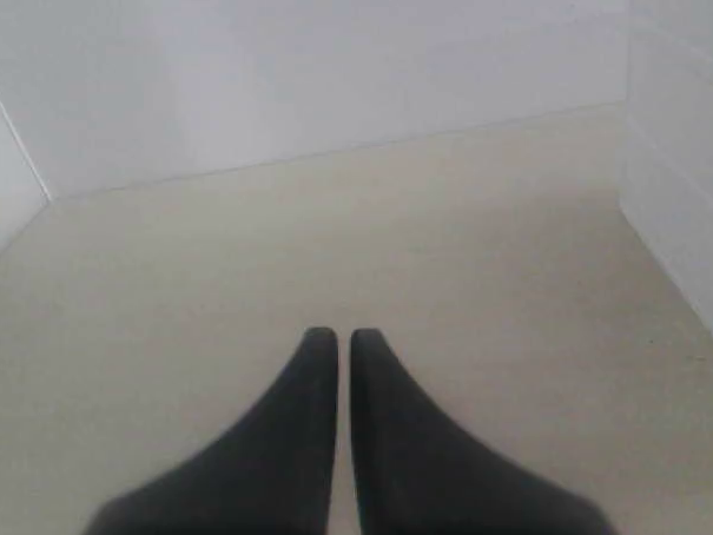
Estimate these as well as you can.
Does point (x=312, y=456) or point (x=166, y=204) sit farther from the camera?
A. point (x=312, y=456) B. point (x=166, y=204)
B
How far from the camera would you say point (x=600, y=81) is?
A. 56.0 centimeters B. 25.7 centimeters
A
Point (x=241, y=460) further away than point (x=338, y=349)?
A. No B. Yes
A
